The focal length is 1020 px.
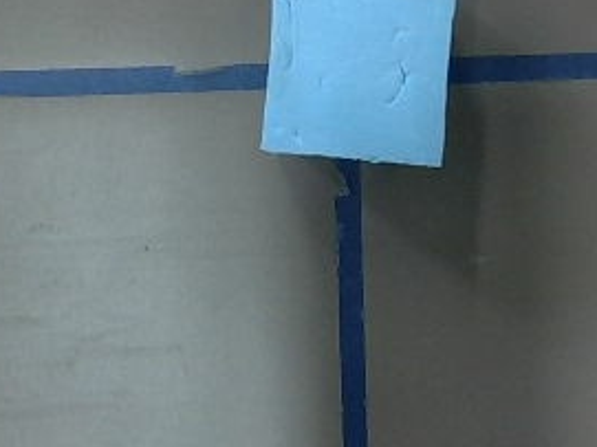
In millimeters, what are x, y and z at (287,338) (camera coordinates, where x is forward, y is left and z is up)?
(402, 4, -45)

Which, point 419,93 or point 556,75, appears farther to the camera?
point 556,75

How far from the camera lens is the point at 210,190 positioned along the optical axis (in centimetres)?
39.0

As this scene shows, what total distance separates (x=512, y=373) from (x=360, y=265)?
76mm

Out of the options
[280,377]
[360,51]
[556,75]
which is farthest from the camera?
[280,377]

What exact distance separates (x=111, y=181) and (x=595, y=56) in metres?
0.189

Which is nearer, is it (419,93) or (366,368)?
(419,93)

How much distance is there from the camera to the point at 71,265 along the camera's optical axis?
1.301 ft

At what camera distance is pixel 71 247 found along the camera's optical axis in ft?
1.296

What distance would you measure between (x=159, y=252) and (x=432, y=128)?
0.126 m

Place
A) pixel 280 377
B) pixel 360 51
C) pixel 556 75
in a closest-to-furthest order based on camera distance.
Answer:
pixel 360 51
pixel 556 75
pixel 280 377

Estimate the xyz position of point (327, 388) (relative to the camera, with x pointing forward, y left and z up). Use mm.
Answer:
(406, -11, -66)

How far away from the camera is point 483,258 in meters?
0.395

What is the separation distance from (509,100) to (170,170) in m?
0.131

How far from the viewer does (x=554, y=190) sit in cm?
38.9

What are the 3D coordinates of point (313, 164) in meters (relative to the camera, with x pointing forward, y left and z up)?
(0.388, -0.006, 0.023)

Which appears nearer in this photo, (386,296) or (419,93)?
(419,93)

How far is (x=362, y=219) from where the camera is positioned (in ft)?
1.287

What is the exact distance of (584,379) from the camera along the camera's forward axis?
0.405 m

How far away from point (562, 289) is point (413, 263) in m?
0.060

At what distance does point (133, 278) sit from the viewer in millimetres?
397

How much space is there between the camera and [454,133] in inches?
15.16
